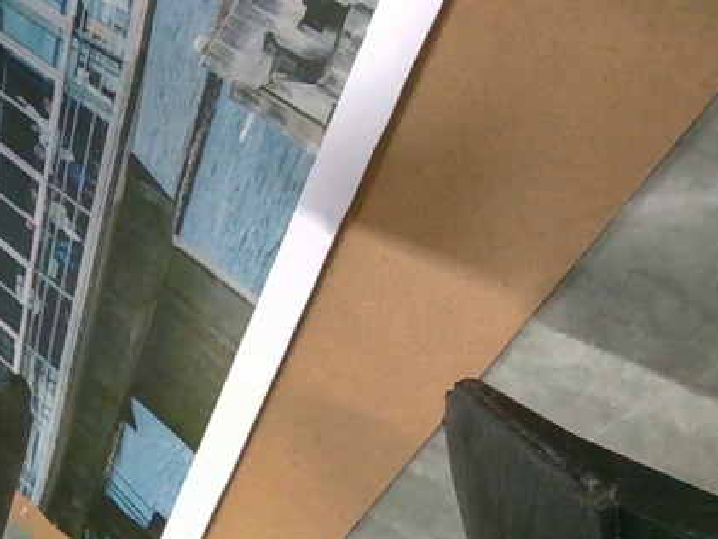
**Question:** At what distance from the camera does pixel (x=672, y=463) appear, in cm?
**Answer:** About 16.9 cm

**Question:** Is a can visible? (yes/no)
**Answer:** No

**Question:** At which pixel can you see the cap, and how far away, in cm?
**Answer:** Not visible

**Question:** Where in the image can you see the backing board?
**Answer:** (x=553, y=113)

